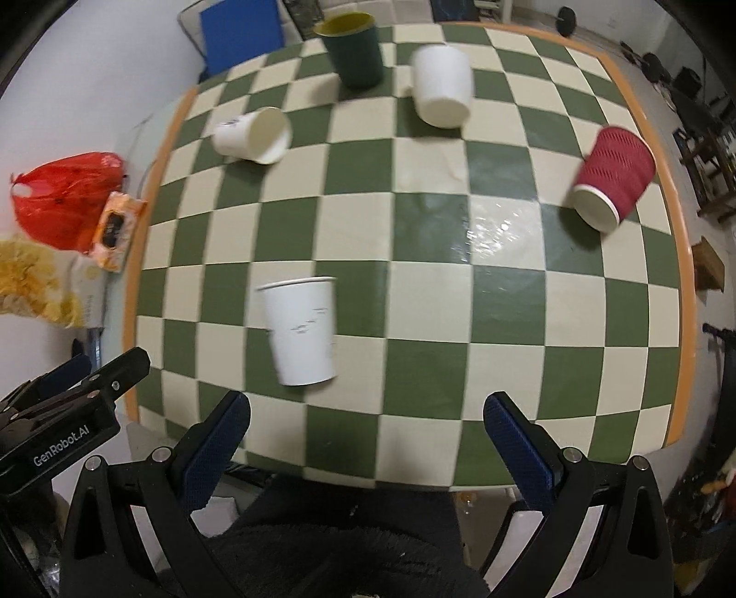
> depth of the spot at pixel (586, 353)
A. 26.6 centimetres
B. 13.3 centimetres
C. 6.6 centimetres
A
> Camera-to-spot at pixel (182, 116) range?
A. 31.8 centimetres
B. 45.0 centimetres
B
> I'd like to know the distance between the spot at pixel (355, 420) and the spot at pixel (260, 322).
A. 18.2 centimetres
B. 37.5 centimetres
A
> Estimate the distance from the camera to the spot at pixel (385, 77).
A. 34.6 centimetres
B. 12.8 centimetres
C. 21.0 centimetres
A
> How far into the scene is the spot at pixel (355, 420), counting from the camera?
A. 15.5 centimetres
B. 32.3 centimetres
B
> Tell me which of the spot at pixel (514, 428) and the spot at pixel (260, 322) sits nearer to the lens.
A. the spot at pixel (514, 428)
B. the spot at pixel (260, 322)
A
